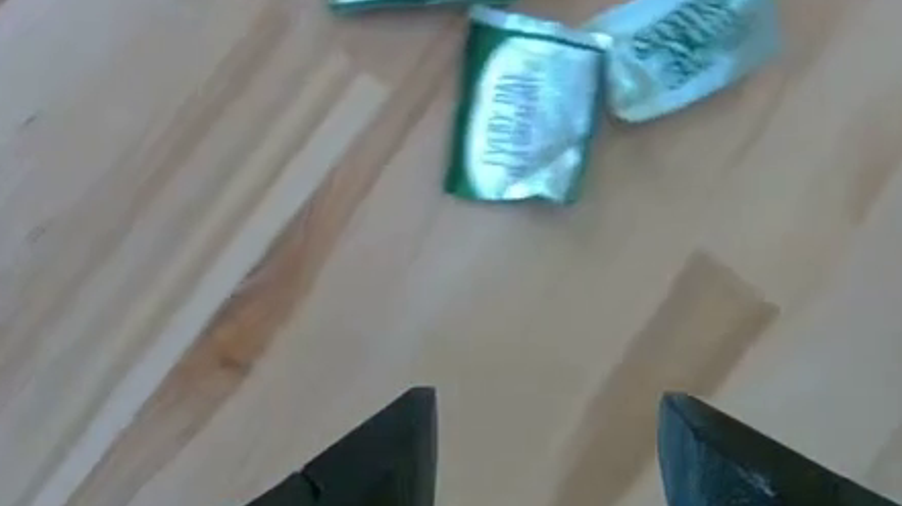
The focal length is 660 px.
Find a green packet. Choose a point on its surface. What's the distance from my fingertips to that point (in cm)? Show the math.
Where the fingertips would meet: pixel (557, 428), depth ≈ 11.0 cm
Green packet: pixel (535, 62), depth ≈ 18.1 cm
Ahead = object depth - fingertip depth = 18.1 - 11.0 = 7.1 cm
Right of the fingertips ≈ 0.1 cm
Down from the fingertips ≈ -8.8 cm
Total distance = √(ahead² + right² + down²) = √(7.1² + 0.1² + (-8.8)²) = 11.3 cm
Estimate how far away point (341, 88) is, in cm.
17.6
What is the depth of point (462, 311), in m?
0.179
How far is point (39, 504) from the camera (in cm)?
15.8
